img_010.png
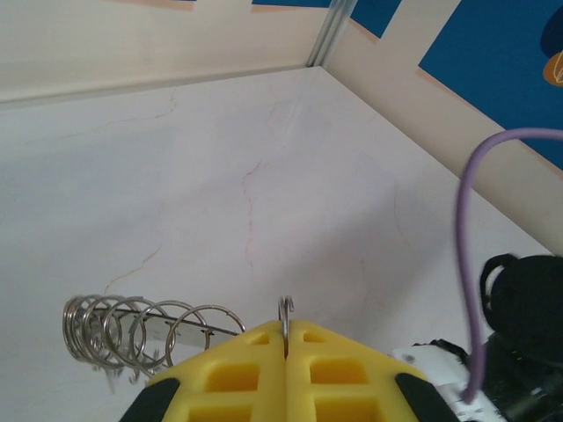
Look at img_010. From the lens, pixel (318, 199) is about 546 millimeters away.
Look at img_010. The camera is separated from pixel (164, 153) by 493 millimeters.
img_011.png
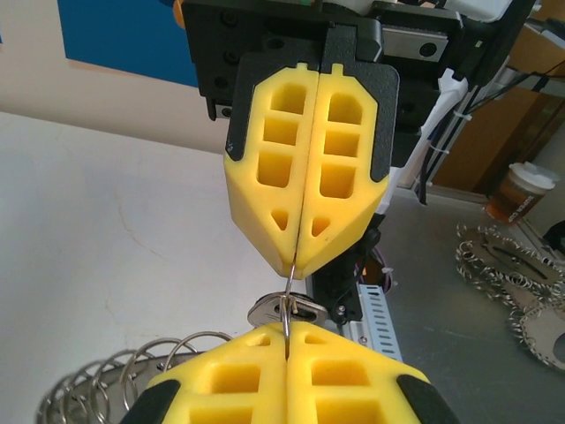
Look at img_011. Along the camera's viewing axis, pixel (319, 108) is 107 millimeters out.
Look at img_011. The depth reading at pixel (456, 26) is 123 millimeters.
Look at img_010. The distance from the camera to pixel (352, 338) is 402 millimeters.
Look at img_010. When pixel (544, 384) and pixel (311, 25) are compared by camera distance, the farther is pixel (311, 25).
